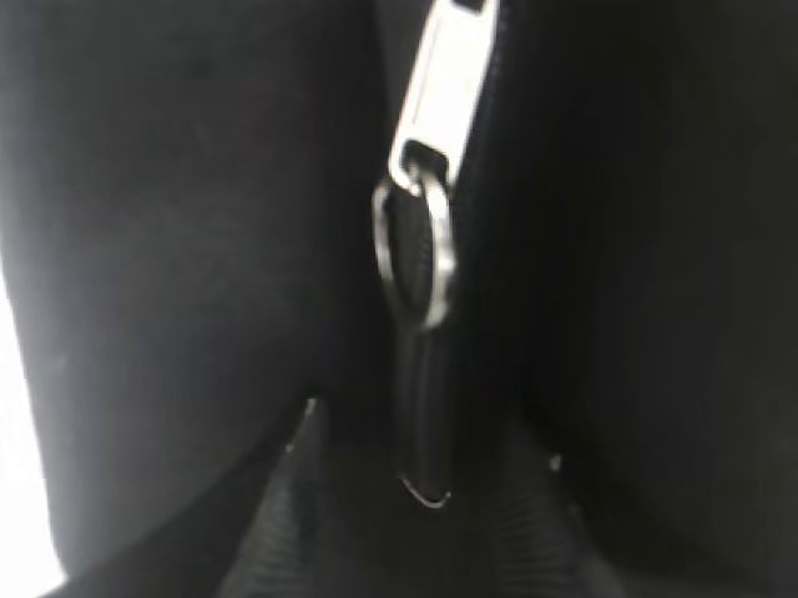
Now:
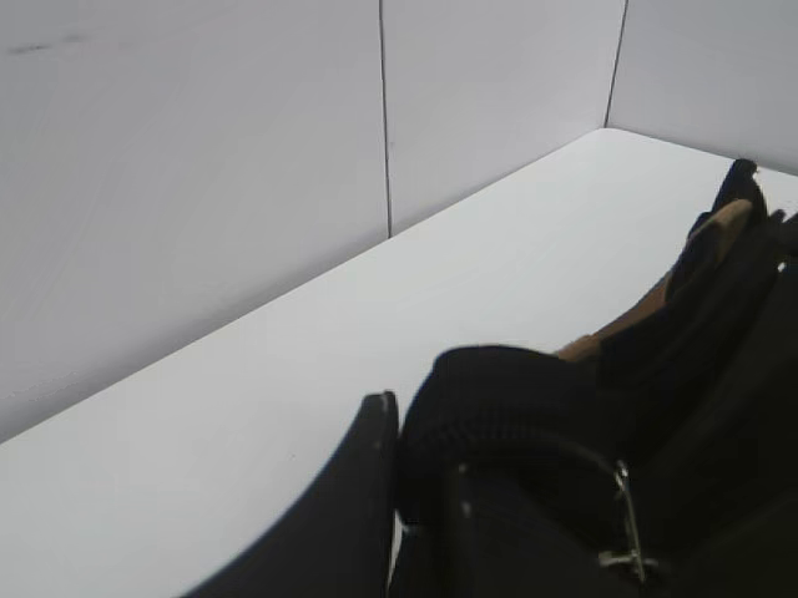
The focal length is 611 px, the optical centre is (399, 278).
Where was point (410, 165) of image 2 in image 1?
out of view
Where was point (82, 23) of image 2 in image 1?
out of view
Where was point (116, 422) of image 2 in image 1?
out of view
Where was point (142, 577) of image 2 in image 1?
out of view
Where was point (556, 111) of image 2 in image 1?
out of view
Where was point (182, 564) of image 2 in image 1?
out of view
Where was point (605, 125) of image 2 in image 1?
out of view
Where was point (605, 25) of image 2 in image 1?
out of view
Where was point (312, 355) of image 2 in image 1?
out of view
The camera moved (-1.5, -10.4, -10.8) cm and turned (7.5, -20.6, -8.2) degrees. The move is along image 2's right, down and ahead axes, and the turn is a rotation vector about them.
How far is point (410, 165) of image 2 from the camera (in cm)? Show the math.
In image 1: out of view, so can't triangulate
Depth ~ 61.7 cm
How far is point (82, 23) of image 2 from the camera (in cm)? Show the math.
In image 1: out of view, so can't triangulate
Depth ~ 35.9 cm
